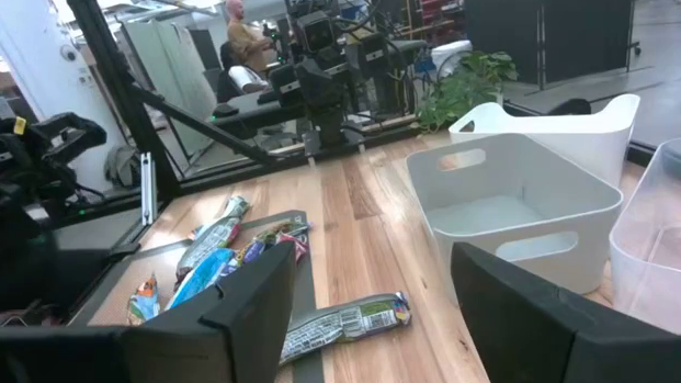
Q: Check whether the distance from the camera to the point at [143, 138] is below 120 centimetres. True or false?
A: true
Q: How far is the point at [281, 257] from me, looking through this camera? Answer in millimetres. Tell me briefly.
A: From the lens, the point at [281, 257] is about 91 millimetres away.
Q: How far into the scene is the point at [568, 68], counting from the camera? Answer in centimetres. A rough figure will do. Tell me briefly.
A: Looking through the camera, the point at [568, 68] is about 344 centimetres away.
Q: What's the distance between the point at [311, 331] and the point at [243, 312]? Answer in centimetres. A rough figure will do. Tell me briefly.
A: A string stretched from the point at [311, 331] to the point at [243, 312] would measure 25 centimetres.
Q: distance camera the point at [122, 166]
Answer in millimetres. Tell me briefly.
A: The range from the camera to the point at [122, 166] is 3559 millimetres.
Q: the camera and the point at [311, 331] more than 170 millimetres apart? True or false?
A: true
